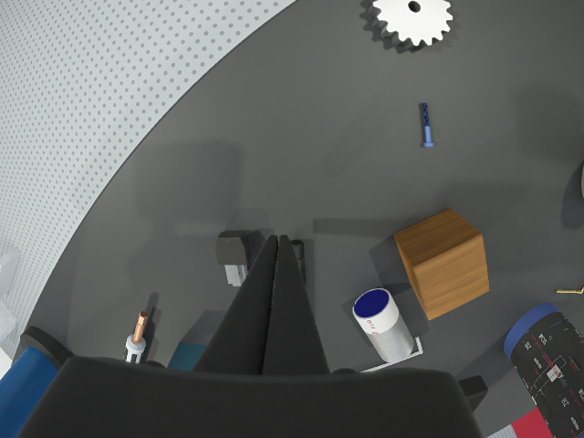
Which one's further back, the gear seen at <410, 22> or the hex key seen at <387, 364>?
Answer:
The hex key
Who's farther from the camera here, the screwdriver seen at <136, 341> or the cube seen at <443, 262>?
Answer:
The screwdriver
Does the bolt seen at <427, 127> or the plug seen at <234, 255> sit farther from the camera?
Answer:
The plug
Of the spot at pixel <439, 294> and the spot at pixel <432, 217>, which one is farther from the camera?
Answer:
The spot at pixel <432, 217>
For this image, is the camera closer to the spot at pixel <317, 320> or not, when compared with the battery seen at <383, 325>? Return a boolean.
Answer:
False
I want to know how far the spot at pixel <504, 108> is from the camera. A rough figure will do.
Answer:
128 mm
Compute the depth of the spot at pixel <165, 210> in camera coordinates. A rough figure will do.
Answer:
164 mm
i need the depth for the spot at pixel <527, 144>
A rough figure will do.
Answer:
134 mm
